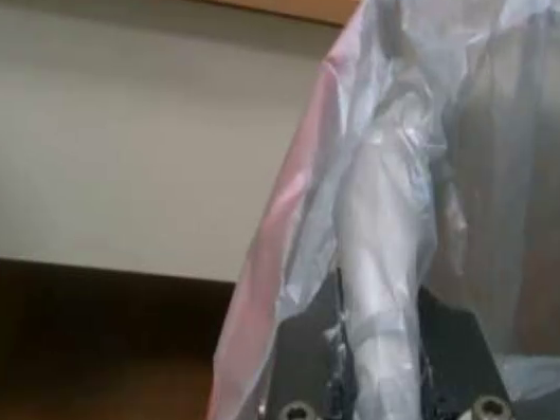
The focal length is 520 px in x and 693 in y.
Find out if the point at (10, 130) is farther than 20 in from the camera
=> nope
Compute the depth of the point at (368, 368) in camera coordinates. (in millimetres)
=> It's roughly 109 mm from the lens.
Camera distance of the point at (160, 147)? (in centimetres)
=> 35.5 cm.
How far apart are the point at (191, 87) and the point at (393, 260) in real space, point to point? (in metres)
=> Roughly 0.246 m.
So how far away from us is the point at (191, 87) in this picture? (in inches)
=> The depth is 13.5 in.
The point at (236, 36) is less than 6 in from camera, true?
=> nope
